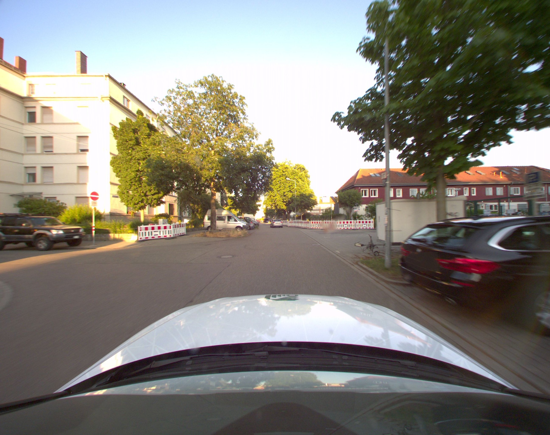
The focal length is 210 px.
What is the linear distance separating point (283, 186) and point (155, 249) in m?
42.1

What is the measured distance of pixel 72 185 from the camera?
20.6m

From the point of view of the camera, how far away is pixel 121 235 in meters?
14.6

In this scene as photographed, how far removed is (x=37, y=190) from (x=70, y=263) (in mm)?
21652

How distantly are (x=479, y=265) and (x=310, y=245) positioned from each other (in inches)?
358

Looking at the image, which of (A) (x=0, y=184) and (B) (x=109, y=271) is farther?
(A) (x=0, y=184)

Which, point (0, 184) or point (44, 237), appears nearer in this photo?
point (44, 237)

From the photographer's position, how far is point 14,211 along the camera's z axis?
19934 millimetres

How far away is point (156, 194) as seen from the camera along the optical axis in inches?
769

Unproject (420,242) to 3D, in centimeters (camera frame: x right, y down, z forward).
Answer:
(241, 43, 351)

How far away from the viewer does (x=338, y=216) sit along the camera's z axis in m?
33.3

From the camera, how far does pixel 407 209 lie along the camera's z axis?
7.37m

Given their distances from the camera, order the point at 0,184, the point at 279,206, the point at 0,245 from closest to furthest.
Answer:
the point at 0,245
the point at 0,184
the point at 279,206

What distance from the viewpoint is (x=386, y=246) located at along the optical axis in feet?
18.8

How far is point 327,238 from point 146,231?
1294 centimetres

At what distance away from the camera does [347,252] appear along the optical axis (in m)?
8.92

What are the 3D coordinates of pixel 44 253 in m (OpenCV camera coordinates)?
(-11.27, 1.79, 9.91)

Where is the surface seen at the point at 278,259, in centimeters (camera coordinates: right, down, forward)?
(-3, 153, 743)

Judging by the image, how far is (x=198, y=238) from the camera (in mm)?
16390

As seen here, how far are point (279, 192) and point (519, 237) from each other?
49.6 m

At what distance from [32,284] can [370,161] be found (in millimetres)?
11122

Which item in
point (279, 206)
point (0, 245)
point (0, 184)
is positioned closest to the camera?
point (0, 245)

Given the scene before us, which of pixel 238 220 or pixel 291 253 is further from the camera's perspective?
pixel 238 220
